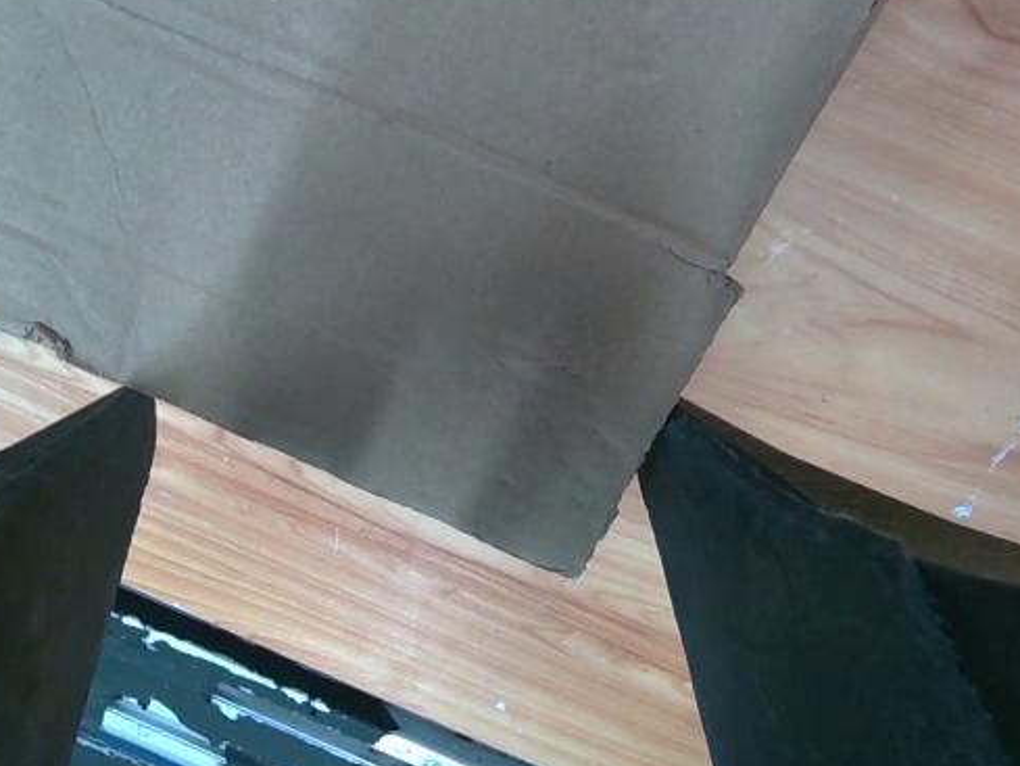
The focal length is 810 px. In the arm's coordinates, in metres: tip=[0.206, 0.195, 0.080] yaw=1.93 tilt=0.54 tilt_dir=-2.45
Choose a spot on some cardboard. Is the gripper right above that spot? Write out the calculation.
Cardboard: pixel (374, 128)
Spot straight below the gripper: (364, 406)
Error right in the picture ≈ 0.004 m
Error up in the picture ≈ 0.052 m
Picture right, in the arm's axes = (cos(yaw), sin(yaw)) = (cos(1.93), sin(1.93)) = (-0.352, 0.936)
Picture up, in the arm's axes = (-sin(yaw), cos(yaw)) = (-0.936, -0.352)
Move = error right × picture right + error up × picture up = 0.004 × (-0.352, 0.936) + 0.052 × (-0.936, -0.352) = (-0.050, -0.015) m
Target = tip + move = (0.206, 0.195) + (-0.050, -0.015) = (0.156, 0.180) m
Distance to move = √((-0.050)² + (-0.015)²) = 0.052 m
Lined up (within 0.02 m)? 0.052 ≥ 0.02, so no
